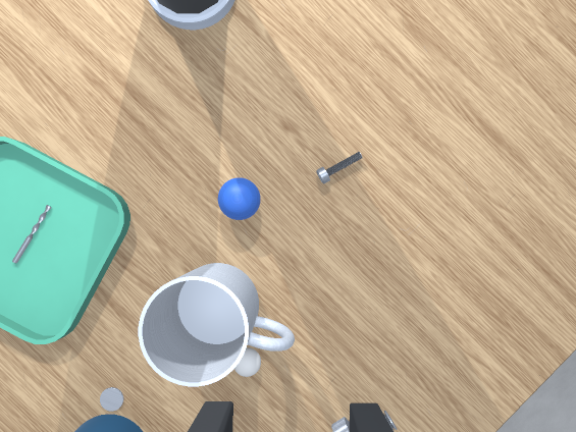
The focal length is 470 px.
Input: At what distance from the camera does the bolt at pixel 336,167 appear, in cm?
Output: 45.0 cm
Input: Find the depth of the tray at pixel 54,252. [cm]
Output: 45.8 cm
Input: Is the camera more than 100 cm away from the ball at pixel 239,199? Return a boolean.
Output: false
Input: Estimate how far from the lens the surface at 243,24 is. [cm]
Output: 46.3 cm
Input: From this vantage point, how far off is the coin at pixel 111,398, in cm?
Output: 45.7 cm
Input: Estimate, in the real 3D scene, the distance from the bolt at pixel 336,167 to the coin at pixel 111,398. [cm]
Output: 31.3 cm
